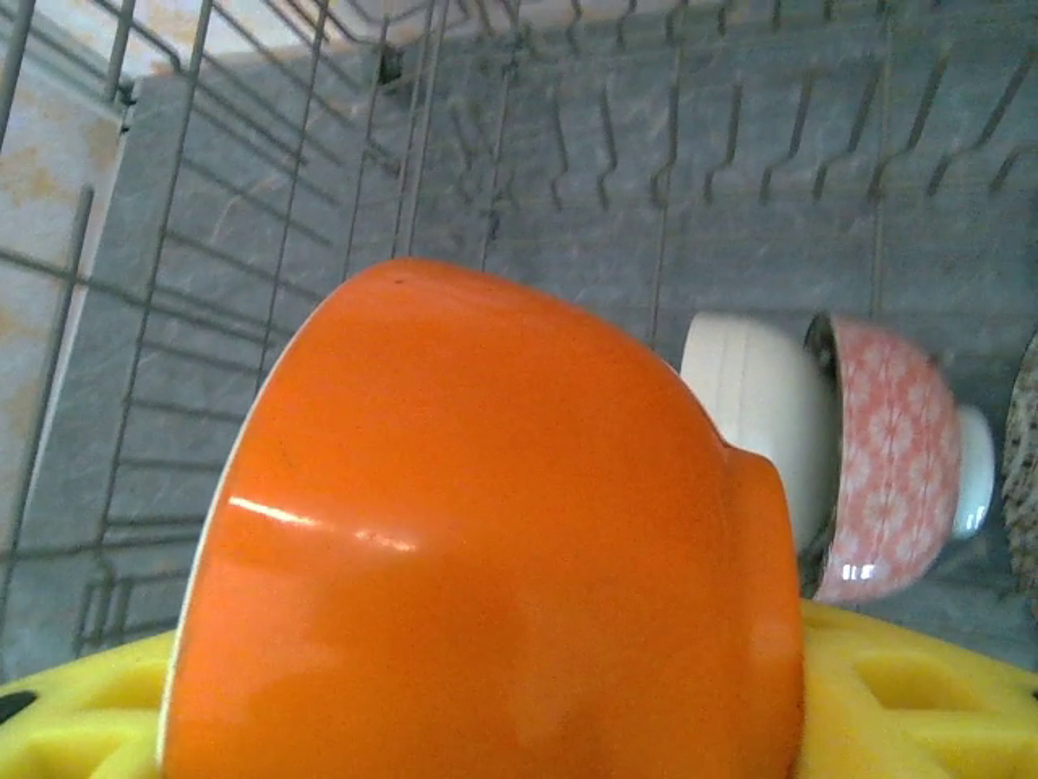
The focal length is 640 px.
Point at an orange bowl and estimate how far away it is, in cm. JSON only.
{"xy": [487, 552], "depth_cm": 6.4}
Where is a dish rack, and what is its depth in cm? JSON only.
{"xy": [647, 146], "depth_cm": 40.4}
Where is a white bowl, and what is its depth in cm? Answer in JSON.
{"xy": [753, 406], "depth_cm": 22.6}
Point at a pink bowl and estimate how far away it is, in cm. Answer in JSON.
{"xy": [886, 447], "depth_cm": 20.0}
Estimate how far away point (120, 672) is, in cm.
6.7
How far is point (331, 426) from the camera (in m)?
0.07
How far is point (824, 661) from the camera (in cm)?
7.0
